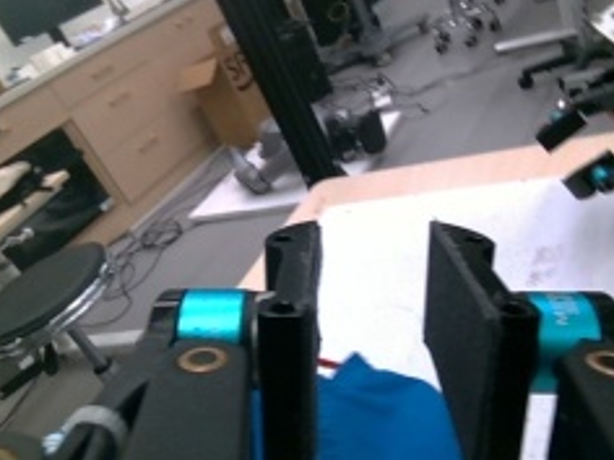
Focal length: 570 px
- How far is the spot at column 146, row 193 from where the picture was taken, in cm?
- approx. 301.6 cm
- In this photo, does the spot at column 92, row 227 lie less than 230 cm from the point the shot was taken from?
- nope
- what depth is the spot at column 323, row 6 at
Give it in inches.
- approx. 148.5 in
